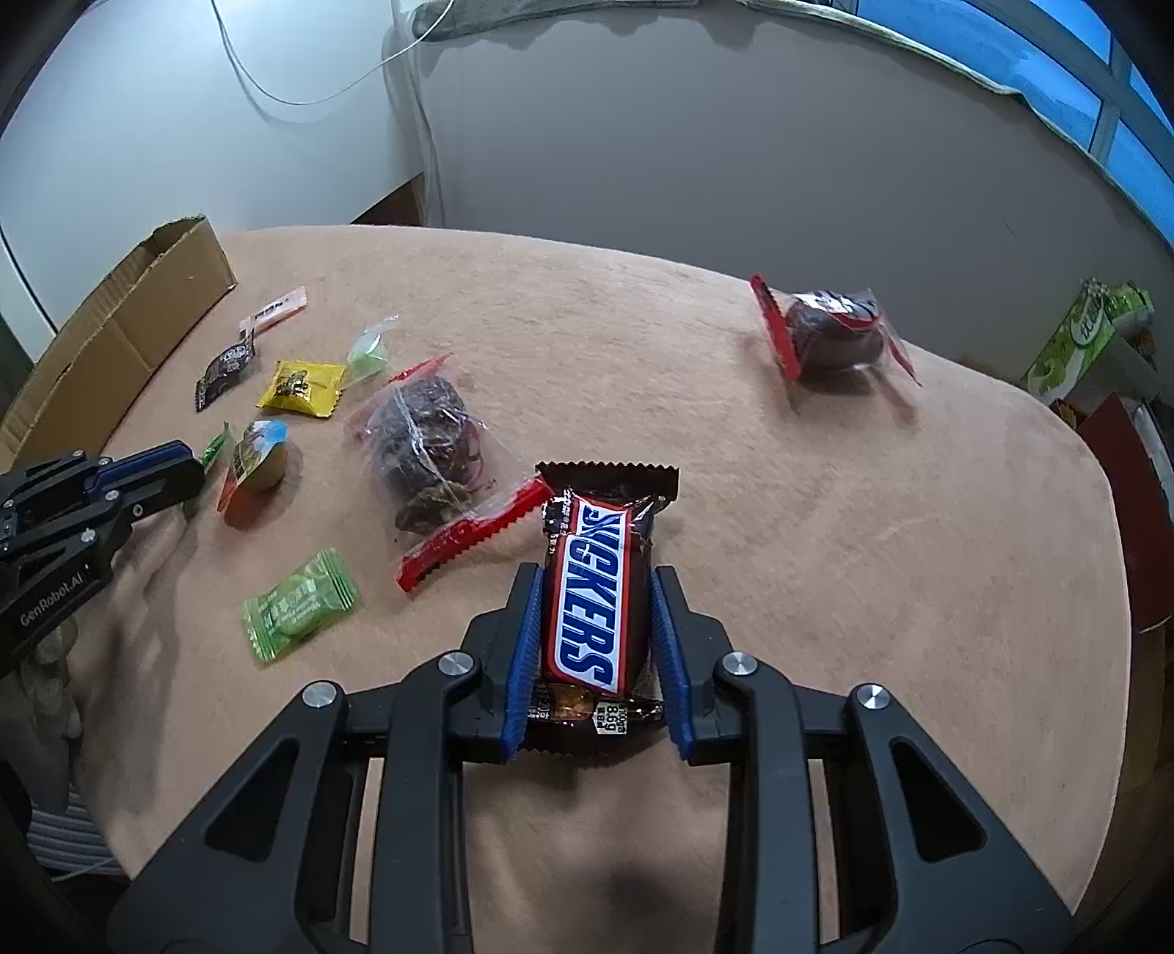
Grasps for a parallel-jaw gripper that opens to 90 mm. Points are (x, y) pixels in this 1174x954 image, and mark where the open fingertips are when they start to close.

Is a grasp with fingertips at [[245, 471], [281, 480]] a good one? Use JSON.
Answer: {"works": false, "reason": "too_narrow"}

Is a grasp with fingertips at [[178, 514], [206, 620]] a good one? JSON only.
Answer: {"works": false, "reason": "misses"}

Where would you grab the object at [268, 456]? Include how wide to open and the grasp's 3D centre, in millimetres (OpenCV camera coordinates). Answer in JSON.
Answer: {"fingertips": [[227, 456], [306, 487]], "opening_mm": 58, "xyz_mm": [-134, 2, 150]}

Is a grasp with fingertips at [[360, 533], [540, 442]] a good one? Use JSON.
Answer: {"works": true}

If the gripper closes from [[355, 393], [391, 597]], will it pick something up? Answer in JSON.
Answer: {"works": false, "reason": "slips"}

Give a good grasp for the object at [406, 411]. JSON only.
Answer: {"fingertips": [[356, 489], [513, 420]]}

